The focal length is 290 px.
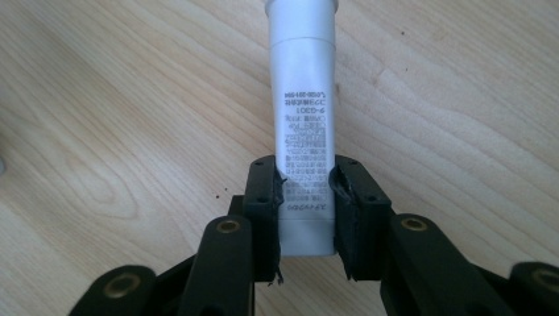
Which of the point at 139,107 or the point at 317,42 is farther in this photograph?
the point at 139,107

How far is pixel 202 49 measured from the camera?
0.137 metres

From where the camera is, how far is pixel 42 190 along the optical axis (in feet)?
0.440

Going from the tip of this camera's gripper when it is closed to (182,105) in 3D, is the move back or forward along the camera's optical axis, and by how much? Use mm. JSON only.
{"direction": "forward", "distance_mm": 22}

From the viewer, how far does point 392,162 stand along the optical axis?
4.98 inches

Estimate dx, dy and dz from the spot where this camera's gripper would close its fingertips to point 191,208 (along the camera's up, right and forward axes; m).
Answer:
(-0.016, -0.048, 0.017)

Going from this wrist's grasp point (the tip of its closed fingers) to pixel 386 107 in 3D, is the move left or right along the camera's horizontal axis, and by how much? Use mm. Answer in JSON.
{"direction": "right", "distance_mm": 40}

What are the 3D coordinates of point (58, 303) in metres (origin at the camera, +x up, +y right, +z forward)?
(-0.066, -0.099, 0.128)

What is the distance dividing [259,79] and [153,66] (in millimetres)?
52

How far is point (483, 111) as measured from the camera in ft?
0.415

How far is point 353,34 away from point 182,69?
0.270ft

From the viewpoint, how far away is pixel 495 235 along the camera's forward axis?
0.121m

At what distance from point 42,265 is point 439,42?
0.209 meters

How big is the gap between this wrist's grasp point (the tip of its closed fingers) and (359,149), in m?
0.033

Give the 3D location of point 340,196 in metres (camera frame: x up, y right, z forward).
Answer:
(-0.010, 0.016, 0.076)

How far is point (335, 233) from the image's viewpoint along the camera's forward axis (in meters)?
0.079

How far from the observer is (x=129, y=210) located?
13.1cm

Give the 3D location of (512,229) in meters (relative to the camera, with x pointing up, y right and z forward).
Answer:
(-0.031, 0.099, 0.121)

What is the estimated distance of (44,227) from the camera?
132 millimetres

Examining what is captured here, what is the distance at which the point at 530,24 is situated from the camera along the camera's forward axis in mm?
129

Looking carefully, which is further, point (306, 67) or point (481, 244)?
point (481, 244)

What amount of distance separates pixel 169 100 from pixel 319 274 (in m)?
0.105

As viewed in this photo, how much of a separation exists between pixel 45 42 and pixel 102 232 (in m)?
0.099

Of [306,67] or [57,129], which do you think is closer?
[306,67]

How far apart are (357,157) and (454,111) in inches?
1.88
